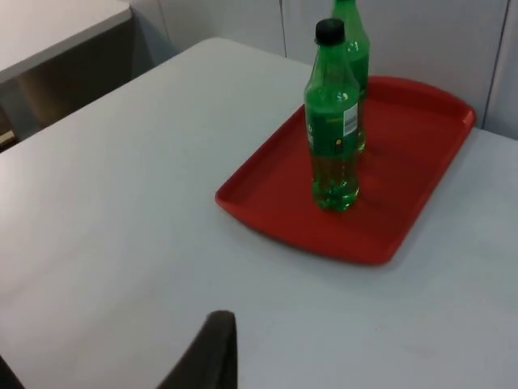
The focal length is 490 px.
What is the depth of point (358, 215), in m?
0.64
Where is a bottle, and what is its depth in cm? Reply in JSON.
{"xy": [332, 95], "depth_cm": 53.6}
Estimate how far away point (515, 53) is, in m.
0.67
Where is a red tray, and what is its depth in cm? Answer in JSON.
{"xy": [418, 126], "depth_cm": 75.8}
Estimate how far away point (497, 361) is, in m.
0.48
